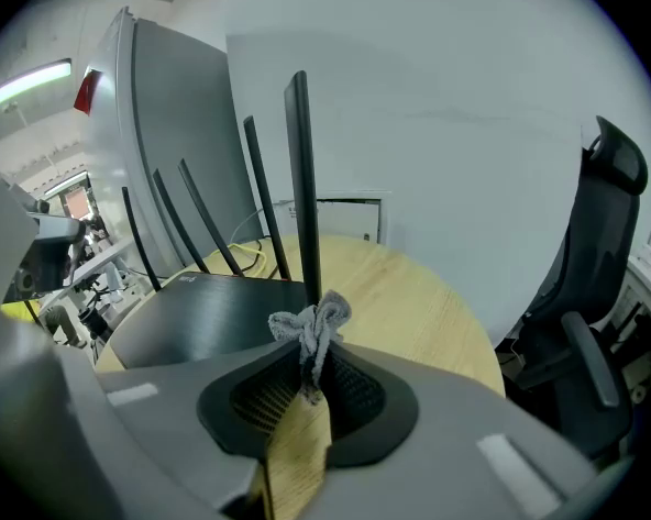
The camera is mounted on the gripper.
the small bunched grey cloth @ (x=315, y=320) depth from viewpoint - 0.109 m
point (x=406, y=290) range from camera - 0.221 m
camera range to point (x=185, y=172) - 0.167 m
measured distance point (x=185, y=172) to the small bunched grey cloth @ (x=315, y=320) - 0.251 m
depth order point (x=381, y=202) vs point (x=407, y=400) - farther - point (x=381, y=202)
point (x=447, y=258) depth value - 0.358 m
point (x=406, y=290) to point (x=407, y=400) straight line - 0.196 m
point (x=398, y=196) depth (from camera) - 0.340 m
